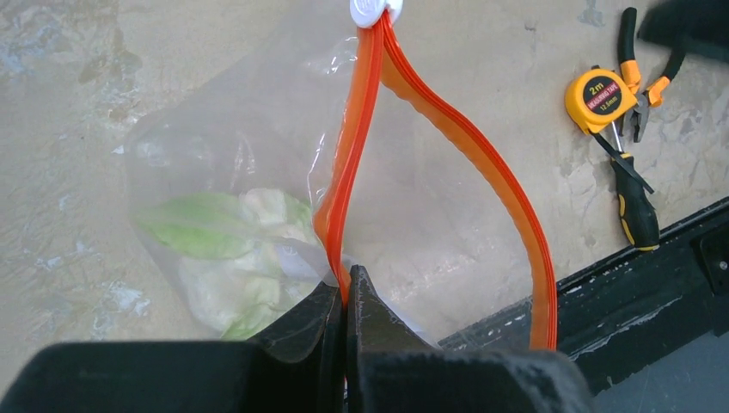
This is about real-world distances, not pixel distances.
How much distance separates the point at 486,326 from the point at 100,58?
1.363ft

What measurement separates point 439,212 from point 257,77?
20.7cm

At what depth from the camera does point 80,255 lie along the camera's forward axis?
0.293 metres

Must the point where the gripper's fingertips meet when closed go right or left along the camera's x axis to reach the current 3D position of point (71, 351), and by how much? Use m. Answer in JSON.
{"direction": "left", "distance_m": 0.019}

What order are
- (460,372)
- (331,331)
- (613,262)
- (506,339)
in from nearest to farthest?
(460,372) → (331,331) → (506,339) → (613,262)

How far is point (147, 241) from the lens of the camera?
11.88 inches

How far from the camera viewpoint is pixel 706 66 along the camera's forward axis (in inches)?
16.82

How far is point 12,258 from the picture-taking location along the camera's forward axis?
0.283 metres

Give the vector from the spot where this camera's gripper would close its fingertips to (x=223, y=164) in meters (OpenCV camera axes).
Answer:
(-0.117, -0.062, 0.169)

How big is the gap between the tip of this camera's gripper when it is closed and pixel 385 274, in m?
0.202

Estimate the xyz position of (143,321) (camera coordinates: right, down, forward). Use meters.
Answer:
(-0.186, 0.093, 0.302)

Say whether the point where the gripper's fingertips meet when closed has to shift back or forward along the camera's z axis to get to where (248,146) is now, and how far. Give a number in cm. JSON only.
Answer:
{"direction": "forward", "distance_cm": 17.3}

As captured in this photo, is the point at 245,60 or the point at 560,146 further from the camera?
the point at 560,146

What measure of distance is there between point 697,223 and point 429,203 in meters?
0.326

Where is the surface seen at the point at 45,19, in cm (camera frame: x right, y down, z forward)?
(-25.6, -14.9, 29.1)

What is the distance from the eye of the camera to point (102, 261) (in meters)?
0.296

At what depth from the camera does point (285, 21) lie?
0.329 metres

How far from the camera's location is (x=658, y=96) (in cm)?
39.6

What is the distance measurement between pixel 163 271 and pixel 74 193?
3.64 inches

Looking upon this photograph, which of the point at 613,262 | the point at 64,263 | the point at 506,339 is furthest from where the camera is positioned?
the point at 613,262

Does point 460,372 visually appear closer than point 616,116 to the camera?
Yes

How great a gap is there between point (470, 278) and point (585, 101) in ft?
0.690

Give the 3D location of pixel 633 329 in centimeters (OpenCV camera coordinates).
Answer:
(28.2, 12.9, 39.2)

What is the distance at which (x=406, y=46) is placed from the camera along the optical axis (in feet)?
1.156

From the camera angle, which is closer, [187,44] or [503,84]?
[187,44]

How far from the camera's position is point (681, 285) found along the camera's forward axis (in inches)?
16.09

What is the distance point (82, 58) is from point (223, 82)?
0.109 meters
